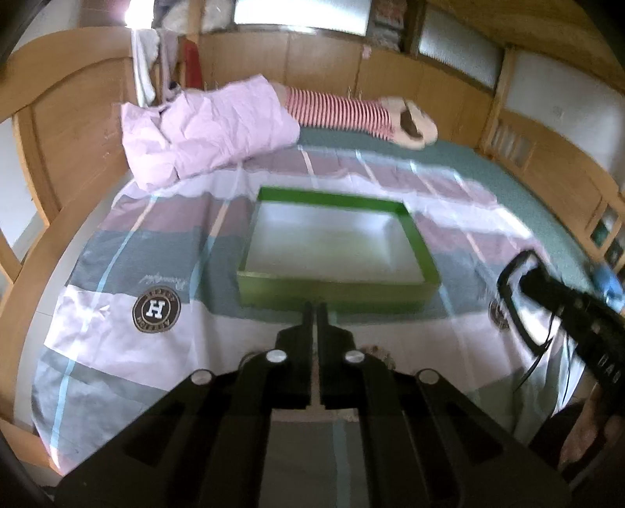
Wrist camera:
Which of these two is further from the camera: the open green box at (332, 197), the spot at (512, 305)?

The open green box

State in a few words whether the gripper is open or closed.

Nearly closed, with a narrow gap

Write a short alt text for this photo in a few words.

Robot gripper facing a neatly covered bed

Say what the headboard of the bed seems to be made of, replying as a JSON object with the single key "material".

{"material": "wood"}

